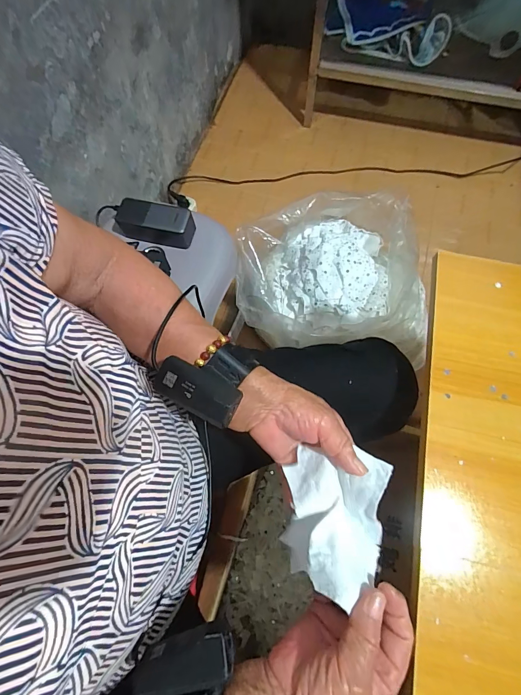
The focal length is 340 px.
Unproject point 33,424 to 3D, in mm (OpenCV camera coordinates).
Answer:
(-112, 38, 166)

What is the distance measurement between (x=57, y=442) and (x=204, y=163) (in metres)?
1.095

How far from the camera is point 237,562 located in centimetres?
64.0

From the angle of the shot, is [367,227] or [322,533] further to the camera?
[367,227]

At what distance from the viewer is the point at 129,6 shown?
0.654m

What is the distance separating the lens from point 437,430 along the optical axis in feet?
0.999

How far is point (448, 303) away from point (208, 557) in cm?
51.2

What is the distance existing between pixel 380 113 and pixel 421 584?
1.254m

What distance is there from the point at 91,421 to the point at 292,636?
0.225 m

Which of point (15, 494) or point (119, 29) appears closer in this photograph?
point (15, 494)

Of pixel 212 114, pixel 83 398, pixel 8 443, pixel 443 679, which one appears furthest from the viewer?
pixel 212 114

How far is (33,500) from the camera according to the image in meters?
0.162

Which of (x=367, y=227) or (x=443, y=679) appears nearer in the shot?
(x=443, y=679)

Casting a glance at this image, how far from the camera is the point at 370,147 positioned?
108.5cm

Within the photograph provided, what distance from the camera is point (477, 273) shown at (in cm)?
35.8

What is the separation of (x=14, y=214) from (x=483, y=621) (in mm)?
424

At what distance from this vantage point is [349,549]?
286 millimetres

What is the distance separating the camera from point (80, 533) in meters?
0.184

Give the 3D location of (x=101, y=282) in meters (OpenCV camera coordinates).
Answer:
(-0.144, -0.059, 0.305)

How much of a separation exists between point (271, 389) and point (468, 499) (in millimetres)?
192

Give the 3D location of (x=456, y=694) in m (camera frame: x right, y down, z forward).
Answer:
(0.140, 0.248, 0.240)

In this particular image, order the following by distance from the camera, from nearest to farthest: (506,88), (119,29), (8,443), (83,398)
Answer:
(8,443)
(83,398)
(119,29)
(506,88)

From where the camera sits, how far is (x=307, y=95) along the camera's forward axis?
1029mm
